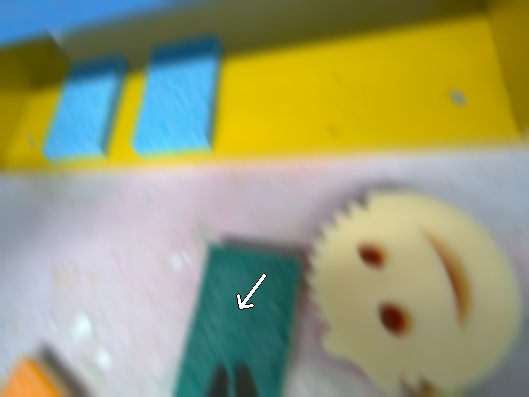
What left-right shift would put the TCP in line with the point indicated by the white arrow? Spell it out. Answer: Right by one centimetre.
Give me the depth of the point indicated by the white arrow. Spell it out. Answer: Eighteen centimetres.
